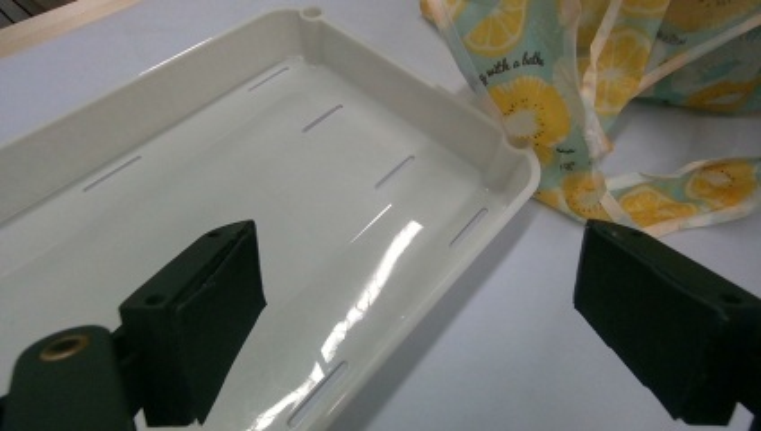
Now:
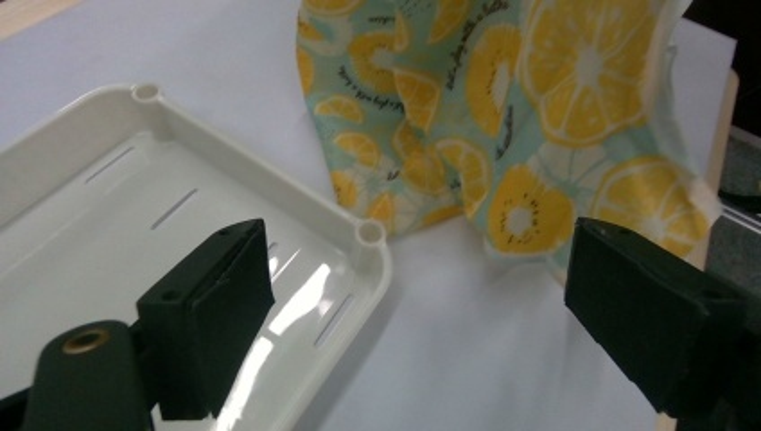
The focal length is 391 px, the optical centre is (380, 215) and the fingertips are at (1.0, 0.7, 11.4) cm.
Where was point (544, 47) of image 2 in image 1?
out of view
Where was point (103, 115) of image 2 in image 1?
[270, 34]
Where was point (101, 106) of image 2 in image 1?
[271, 24]
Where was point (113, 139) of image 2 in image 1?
[273, 58]
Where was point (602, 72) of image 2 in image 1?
out of view
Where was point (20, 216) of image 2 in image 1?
[197, 112]
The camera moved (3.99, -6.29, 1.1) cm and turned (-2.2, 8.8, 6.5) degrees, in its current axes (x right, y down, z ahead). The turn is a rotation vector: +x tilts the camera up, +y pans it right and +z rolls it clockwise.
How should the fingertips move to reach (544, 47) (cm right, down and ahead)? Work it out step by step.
Same point in image 1: out of view, so can't triangulate
Depth by eye ≈ 13.6 cm
Right of the camera = (x - centre x) · depth / focal length = (544 - 380) · 13.6 / 391 = 5.7 cm
Down from the camera = (y - centre y) · depth / focal length = (47 - 215) · 13.6 / 391 = -5.8 cm
From the fingertips = (right, down, depth) - fingertips = (5.7, -5.8, 13.6) - (1.0, 0.7, 11.4) = (4.7, -6.5, 2.2) cm
Is that point where the fingertips would close? no
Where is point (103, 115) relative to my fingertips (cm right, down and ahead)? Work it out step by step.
Same point in image 1: (270, 34)
Lens distortion: small
With the camera's turn undone = (270, 34) rotated by (2.2, -8.8, -6.5) degrees = (176, 22)
Parallax in y = 22 - 115 = -93 px
Pixels from centre = 22 - 215 = -193 px
Depth = (focal length · move down - pixels from centre · move ahead) / parallax = (391 · (-6.29) - (-193) · 1.1) / (-93) = (-2459.39 - (-212.3)) / (-93) = -2247.09 / (-93) = 24.2 cm
Right of the camera ≈ -17.4 cm
Down from the camera ≈ -6.3 cm
From the fingertips = (right, down, depth) - fingertips = (-17.4, -6.3, 24.2) - (1.0, 0.7, 11.4) = (-18.4, -7.0, 12.8) cm
Is that point where the fingertips would close? no
